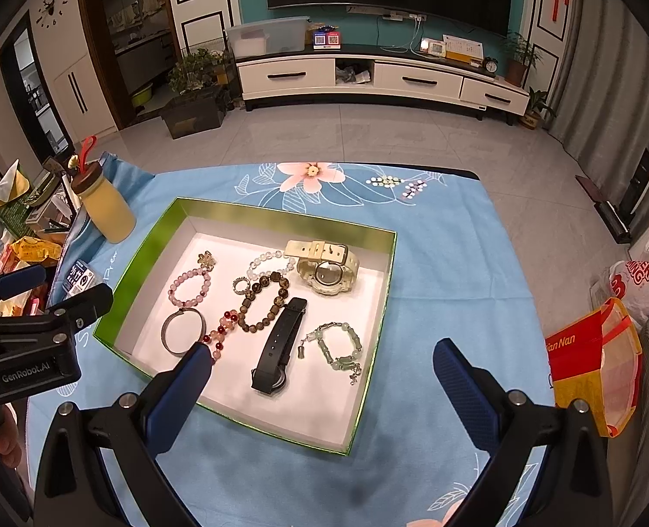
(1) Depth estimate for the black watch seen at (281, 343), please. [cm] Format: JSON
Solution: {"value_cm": 24.1}
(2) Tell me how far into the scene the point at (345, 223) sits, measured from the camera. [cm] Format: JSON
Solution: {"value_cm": 26.1}
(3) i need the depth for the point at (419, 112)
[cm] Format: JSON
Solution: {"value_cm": 149.5}
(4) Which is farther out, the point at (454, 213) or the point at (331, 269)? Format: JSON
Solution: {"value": "point at (454, 213)"}
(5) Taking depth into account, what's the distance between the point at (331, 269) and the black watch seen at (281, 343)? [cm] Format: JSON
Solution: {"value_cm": 9.9}
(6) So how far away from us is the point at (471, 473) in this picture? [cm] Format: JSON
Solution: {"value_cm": 17.6}
